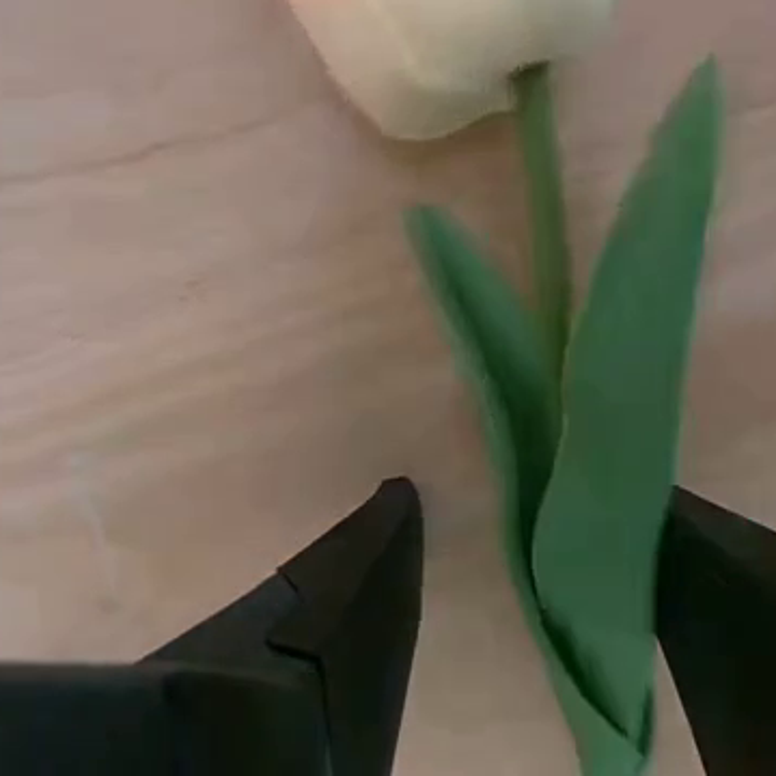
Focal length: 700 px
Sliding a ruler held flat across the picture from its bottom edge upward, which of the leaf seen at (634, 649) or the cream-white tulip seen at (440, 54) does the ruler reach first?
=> The leaf
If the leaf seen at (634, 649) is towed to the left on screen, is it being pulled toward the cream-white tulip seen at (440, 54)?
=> Yes
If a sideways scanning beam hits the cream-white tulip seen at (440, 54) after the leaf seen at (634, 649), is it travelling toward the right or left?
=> Left
